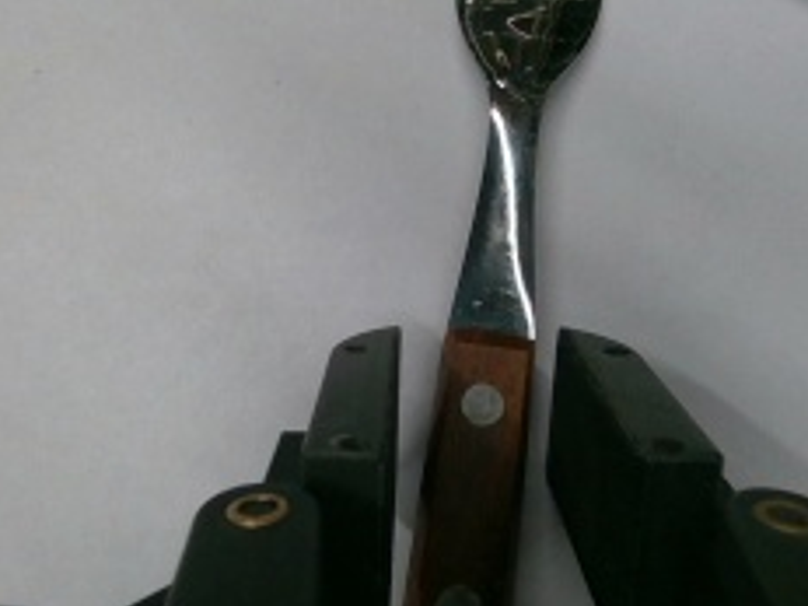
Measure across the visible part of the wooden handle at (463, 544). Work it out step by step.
Real span: about 1.1 cm
Endpoints: (414, 540), (512, 549)
Span in the image = sqrt((512 - 414)^2 + (549 - 540)^2) = 98 px
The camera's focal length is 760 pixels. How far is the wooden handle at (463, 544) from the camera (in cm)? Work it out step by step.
Distance from the camera = focal length * real span / span in the image = 760 * 1.1 / 98 = 8.5 cm
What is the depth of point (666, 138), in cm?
12.0
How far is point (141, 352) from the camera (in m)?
0.119
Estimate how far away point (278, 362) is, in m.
0.117
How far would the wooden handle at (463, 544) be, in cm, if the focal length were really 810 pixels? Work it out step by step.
Distance from the camera = focal length * real span / span in the image = 810 * 1.1 / 98 = 9.1 cm
